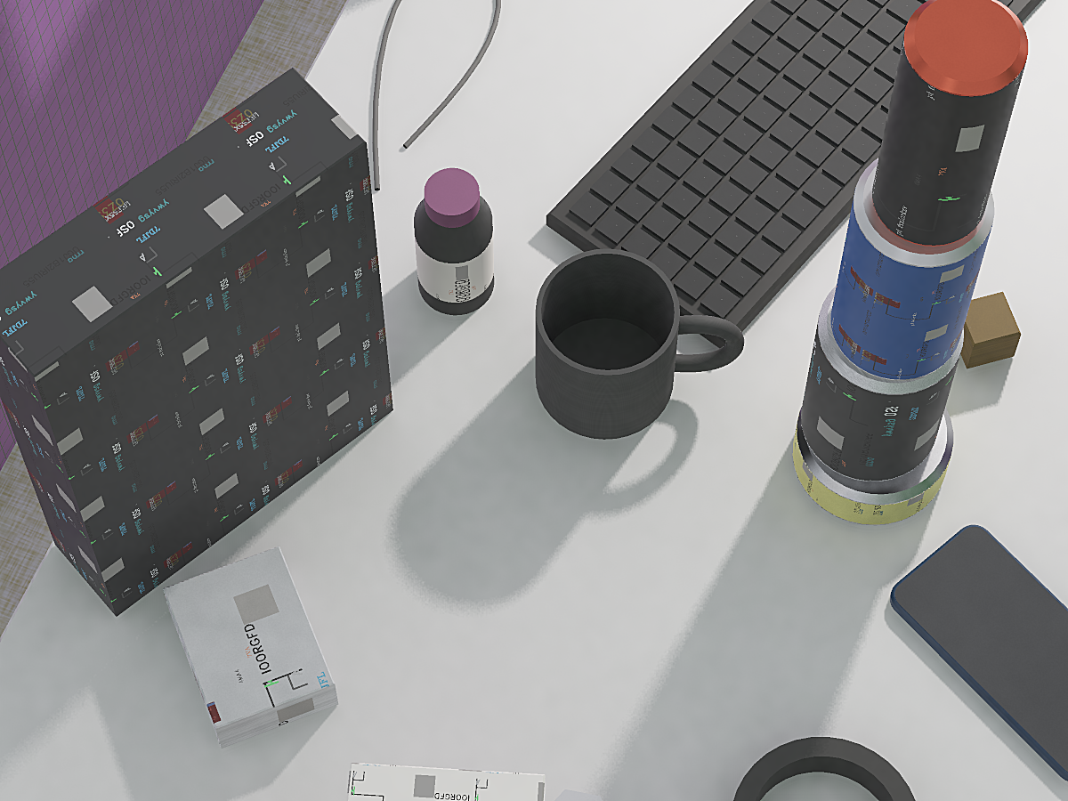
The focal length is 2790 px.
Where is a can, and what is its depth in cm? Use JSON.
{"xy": [948, 118], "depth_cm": 119.4}
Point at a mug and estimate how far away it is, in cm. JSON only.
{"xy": [611, 333], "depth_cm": 157.2}
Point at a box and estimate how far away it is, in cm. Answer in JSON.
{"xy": [198, 339], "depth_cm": 133.3}
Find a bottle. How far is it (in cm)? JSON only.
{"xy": [454, 244], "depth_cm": 151.7}
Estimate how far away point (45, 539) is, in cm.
235.1
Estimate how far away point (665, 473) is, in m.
1.54
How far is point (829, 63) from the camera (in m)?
1.64
